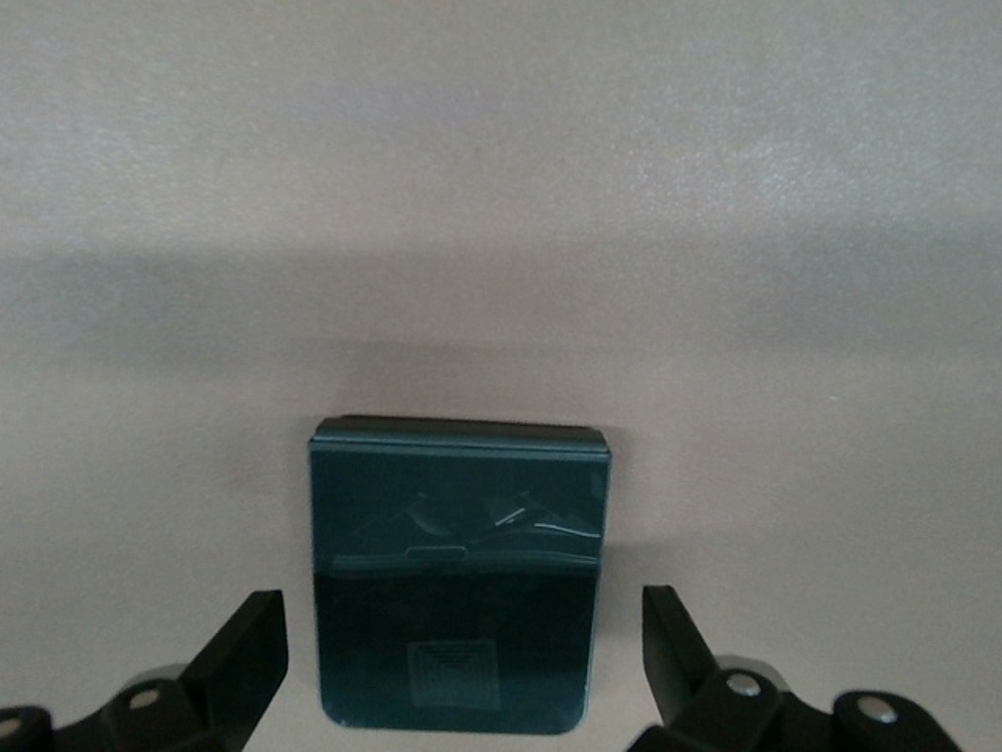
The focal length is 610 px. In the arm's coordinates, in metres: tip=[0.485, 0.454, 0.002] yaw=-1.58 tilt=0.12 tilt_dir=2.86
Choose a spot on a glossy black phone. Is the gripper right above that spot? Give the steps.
Glossy black phone: pixel (457, 533)
Going straight down, the gripper lands at: (464, 599)
Offset right in the image: about 0.000 m
Offset up in the image: about 0.029 m
Image right, in the arm's axes = (cos(yaw), sin(yaw)) = (cos(-1.58), sin(-1.58)) = (-0.009, -1.000)
Image up, in the arm's axes = (-sin(yaw), cos(yaw)) = (1.000, -0.009)
Move = offset right * image right + offset up * image up = 0.000 * (-0.009, -1.000) + 0.029 * (1.000, -0.009) = (0.029, 0.000) m
New position = tip + move = (0.485, 0.454) + (0.029, 0.000) = (0.514, 0.454) m
Distance to move = sqrt(0.029^2 + 0.000^2) = 0.029 m
Lined up (within 0.02 m)? 0.029 >= 0.02, so no
